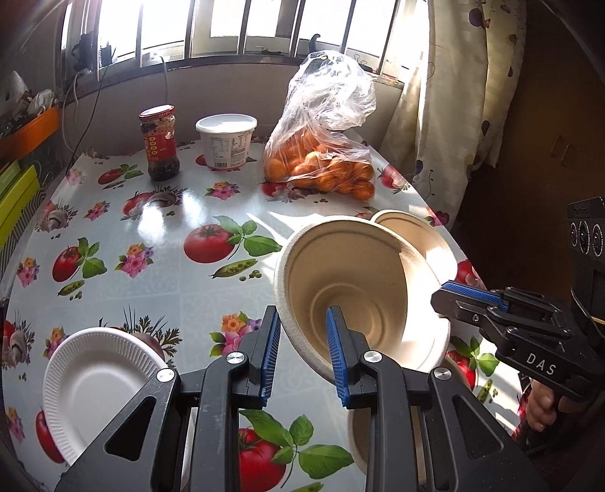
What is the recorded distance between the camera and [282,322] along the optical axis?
11.3 centimetres

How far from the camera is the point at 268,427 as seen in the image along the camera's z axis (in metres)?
0.16

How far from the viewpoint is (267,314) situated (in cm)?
11.4

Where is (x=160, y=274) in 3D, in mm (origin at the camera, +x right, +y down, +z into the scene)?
(-168, 24, 242)

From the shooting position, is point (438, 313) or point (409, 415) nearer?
point (409, 415)

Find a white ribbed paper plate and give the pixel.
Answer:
(98, 386)

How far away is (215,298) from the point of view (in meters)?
0.24

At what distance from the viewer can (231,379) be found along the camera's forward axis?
0.07 metres

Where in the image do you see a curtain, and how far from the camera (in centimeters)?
(454, 95), 36.4 centimeters

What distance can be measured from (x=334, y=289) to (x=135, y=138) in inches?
25.74

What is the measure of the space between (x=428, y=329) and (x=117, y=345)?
266 millimetres

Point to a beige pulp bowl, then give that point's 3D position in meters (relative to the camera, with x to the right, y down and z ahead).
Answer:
[359,288], at (0.049, 0.028, 0.186)

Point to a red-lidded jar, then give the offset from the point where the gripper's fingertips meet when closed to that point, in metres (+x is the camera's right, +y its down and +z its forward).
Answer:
(159, 148), offset (-0.247, -0.219, 0.190)

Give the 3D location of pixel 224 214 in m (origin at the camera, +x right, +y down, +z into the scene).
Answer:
(-0.112, -0.057, 0.325)

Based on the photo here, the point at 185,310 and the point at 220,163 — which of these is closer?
the point at 185,310

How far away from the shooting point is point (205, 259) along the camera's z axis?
10.55 inches

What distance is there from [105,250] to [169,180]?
7.33 inches

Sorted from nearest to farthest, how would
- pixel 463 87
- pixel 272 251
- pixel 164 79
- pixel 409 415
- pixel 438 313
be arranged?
pixel 409 415 → pixel 438 313 → pixel 272 251 → pixel 463 87 → pixel 164 79

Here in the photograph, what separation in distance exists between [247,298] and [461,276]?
1.056ft

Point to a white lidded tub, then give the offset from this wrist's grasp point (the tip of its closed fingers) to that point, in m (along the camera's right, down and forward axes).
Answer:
(226, 142), offset (-0.132, -0.233, 0.234)

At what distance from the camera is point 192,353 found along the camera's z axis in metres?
0.19

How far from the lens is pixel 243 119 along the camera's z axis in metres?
0.40
